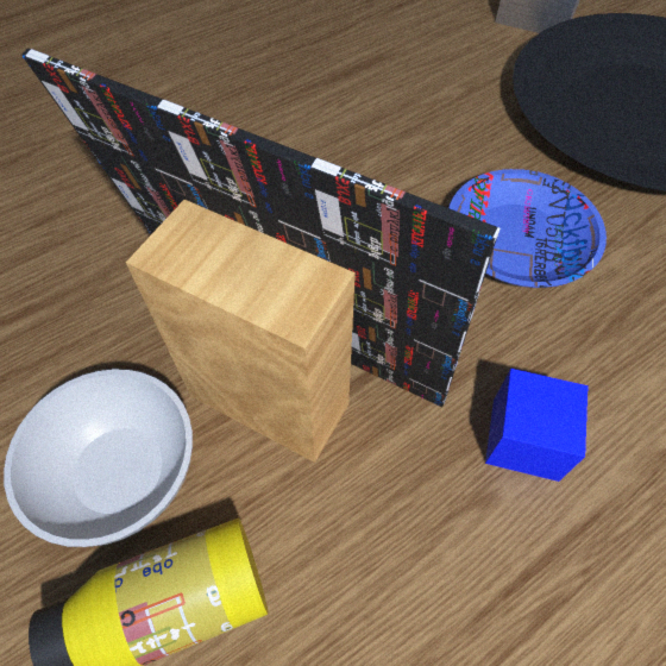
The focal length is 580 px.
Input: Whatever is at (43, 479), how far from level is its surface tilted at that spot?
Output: 53°
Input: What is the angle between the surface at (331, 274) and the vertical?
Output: 90°
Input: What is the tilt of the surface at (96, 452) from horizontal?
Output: 0°
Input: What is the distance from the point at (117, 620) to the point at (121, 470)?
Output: 8.5 centimeters
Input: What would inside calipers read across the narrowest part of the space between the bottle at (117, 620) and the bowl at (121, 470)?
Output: 0.9 centimeters
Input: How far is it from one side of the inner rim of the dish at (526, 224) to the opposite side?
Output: 9.1 centimeters
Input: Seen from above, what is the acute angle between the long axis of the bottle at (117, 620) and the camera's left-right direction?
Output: 21°
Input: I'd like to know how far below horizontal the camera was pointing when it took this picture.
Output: 58°
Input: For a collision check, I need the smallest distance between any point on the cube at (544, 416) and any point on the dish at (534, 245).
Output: 7.0 centimeters
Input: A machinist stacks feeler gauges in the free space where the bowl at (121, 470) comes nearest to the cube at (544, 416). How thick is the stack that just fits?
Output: 14.6 centimeters
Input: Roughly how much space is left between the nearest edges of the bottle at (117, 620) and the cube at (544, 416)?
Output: 12.6 centimeters
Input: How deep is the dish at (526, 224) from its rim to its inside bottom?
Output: 1.4 centimeters
